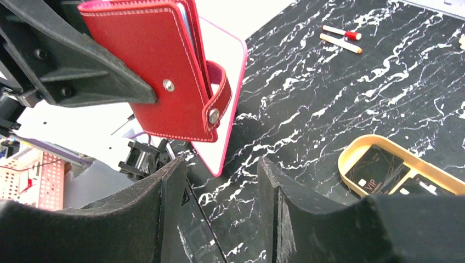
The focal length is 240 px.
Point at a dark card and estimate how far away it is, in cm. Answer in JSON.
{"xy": [378, 170], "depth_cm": 41.3}
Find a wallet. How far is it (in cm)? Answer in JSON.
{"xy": [139, 28], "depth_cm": 13.5}
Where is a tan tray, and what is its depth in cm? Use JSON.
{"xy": [420, 167], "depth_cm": 39.3}
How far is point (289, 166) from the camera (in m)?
0.50
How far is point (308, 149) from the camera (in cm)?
50.3
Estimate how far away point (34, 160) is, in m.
0.81
